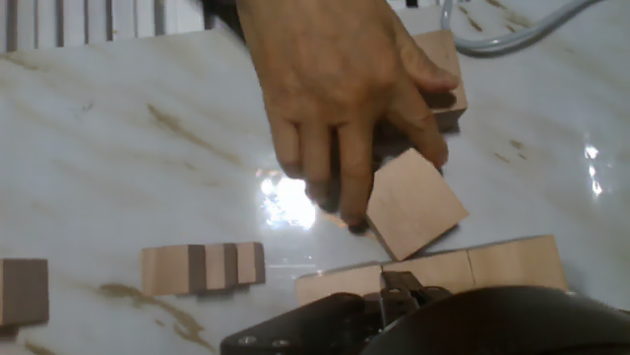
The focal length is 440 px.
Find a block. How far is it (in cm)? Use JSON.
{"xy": [23, 271], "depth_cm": 34.2}
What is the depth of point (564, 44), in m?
0.378
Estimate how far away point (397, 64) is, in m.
0.268
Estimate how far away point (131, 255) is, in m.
0.370
